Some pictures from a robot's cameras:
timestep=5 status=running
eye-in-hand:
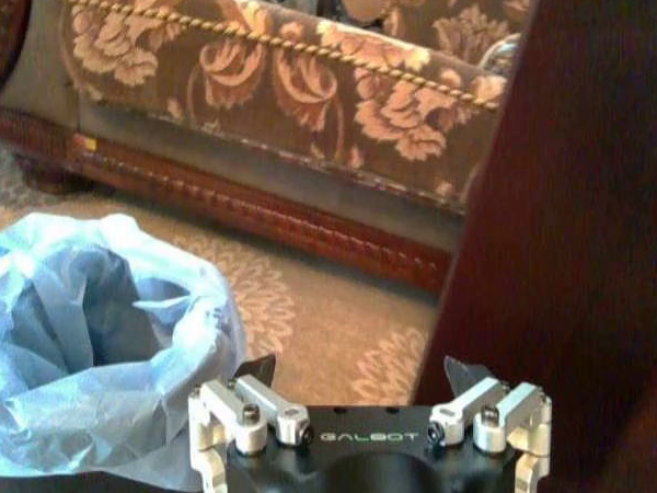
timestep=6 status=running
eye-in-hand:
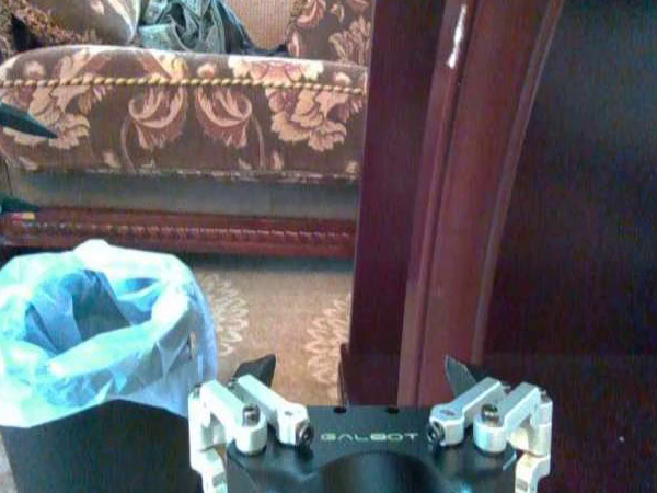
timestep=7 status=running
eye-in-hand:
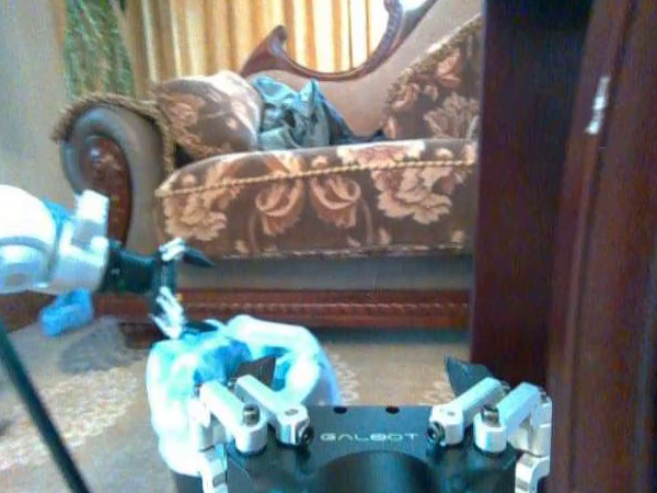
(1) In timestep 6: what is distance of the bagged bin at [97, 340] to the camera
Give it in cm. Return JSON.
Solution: {"value_cm": 40.5}
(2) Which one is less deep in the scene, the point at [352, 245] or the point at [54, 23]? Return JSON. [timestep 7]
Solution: {"value": "point at [352, 245]"}
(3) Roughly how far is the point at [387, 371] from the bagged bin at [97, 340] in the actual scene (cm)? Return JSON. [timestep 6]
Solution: {"value_cm": 49.4}
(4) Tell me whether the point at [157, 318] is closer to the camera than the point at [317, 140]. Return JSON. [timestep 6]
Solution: {"value": true}
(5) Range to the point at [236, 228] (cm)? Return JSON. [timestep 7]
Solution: {"value_cm": 99.4}
